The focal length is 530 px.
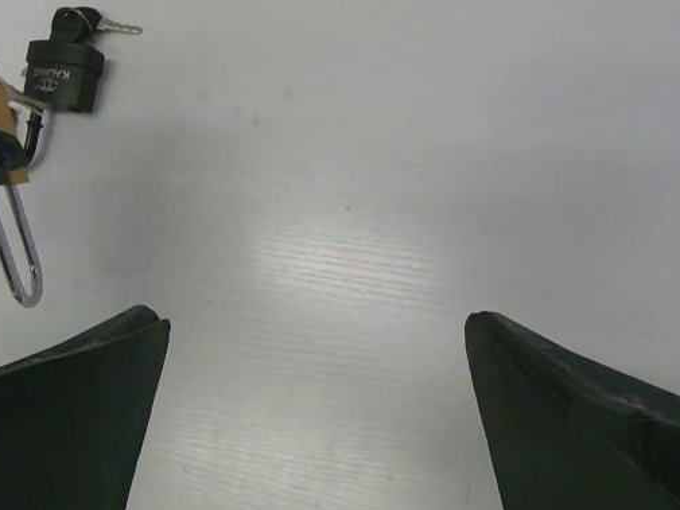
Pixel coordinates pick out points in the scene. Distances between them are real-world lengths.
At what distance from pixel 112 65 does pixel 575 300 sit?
377 millimetres

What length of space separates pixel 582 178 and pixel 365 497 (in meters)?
0.241

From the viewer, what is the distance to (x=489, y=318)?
0.441 ft

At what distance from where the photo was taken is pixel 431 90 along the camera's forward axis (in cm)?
35.8

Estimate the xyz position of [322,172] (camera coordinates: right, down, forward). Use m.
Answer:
(-0.012, -0.057, 0.365)

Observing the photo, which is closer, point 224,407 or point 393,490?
point 393,490

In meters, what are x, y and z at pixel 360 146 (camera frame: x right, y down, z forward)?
(0.014, -0.075, 0.362)

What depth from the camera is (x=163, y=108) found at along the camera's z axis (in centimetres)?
39.4

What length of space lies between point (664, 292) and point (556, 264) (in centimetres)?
6.2

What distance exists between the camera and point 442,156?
0.351m

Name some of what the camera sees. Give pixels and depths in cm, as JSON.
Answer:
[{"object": "long chrome shackle", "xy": [15, 249], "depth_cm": 40.2}]

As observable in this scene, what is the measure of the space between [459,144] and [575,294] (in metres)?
0.119

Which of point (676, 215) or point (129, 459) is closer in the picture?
point (129, 459)

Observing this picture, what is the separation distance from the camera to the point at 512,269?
1.094 feet

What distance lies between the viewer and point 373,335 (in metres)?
0.343

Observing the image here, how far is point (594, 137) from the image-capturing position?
33.5cm

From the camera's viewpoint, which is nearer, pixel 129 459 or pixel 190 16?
pixel 129 459

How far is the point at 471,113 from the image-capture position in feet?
1.153
